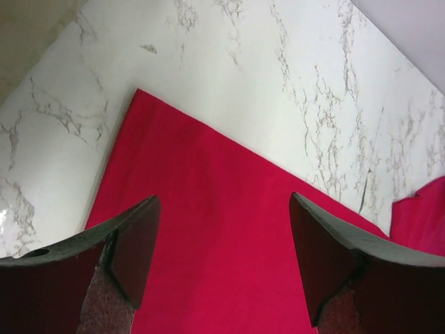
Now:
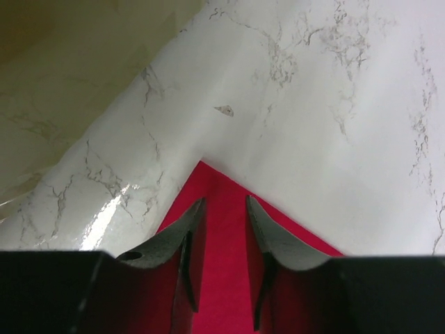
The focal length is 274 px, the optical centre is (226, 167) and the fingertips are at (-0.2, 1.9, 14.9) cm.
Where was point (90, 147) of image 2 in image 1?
[35, 84]
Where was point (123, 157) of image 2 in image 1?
[69, 91]
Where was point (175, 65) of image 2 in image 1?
[102, 11]
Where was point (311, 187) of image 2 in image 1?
[224, 104]
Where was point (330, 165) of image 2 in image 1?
[233, 87]
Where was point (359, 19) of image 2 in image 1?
out of view
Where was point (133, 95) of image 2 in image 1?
[69, 37]
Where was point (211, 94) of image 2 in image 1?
[136, 36]
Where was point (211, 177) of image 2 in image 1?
[148, 101]
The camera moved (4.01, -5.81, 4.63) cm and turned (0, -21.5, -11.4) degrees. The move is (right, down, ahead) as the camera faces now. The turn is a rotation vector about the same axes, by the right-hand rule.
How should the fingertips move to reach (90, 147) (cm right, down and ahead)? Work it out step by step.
Match in image 1: (35, 84)
Lens distortion: small
With the camera's turn undone = (35, 84) rotated by (0, 21.5, 11.4) degrees = (176, 75)
Shift in x = 176 - 90 = 86 px
Pixels from centre = 176 - 226 = -50 px
Depth = (focal length * move right - pixels from centre * move ahead) / shift = (274 * 4.01 - (-50) * 4.63) / 86 = (1098.74 - (-231.5)) / 86 = 1330.24 / 86 = 15.5 cm
Right of the camera = (x - centre x) * depth / focal length = (90 - 226) * 15.5 / 274 = -7.7 cm
Down from the camera = (y - centre y) * depth / focal length = (147 - 167) * 15.5 / 274 = -1.1 cm
Offset = (right, down, depth) - fingertips = (-7.7, -1.1, 15.5) - (-0.2, 1.9, 14.9) = (-7.5, -3.0, 0.6) cm
If I closed now, would that point be between the fingertips? no
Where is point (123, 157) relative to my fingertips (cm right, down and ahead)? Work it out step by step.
Match in image 1: (69, 91)
Lens distortion: small
With the camera's turn undone = (69, 91) rotated by (0, 21.5, 11.4) degrees = (201, 83)
Shift in x = 201 - 123 = 78 px
Pixels from centre = 201 - 226 = -25 px
Depth = (focal length * move right - pixels from centre * move ahead) / shift = (274 * 4.01 - (-25) * 4.63) / 78 = (1098.74 - (-115.75)) / 78 = 1214.49 / 78 = 15.6 cm
Right of the camera = (x - centre x) * depth / focal length = (123 - 226) * 15.6 / 274 = -5.9 cm
Down from the camera = (y - centre y) * depth / focal length = (157 - 167) * 15.6 / 274 = -0.6 cm
Offset = (right, down, depth) - fingertips = (-5.9, -0.6, 15.6) - (-0.2, 1.9, 14.9) = (-5.7, -2.5, 0.7) cm
If I closed now, would that point be between the fingertips? no
